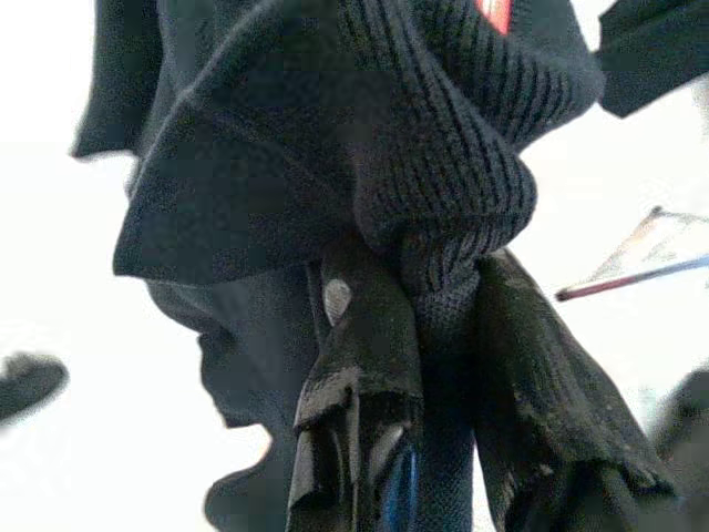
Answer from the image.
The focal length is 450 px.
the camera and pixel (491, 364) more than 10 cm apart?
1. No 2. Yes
1
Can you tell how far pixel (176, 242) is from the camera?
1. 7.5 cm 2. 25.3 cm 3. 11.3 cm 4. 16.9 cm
3
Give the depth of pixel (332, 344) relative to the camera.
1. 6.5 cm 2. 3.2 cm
1
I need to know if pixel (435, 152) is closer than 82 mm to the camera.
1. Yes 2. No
1
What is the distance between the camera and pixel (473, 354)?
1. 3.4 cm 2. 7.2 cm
2
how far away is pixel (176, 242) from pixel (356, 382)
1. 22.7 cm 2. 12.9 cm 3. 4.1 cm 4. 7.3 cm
4
